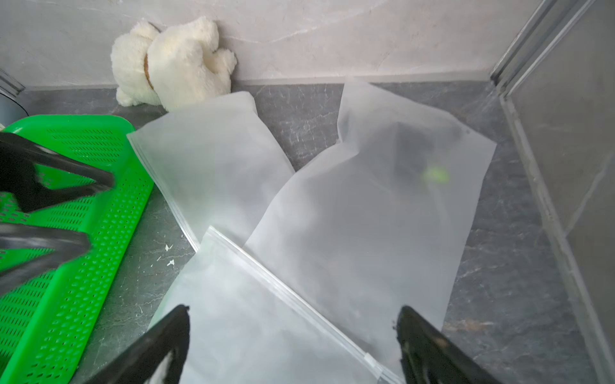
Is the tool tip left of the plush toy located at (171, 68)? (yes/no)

No.

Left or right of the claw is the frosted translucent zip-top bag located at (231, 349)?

left

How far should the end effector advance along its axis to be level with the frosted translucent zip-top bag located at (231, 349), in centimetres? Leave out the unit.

8.9

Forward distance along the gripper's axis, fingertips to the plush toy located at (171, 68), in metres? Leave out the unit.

0.313

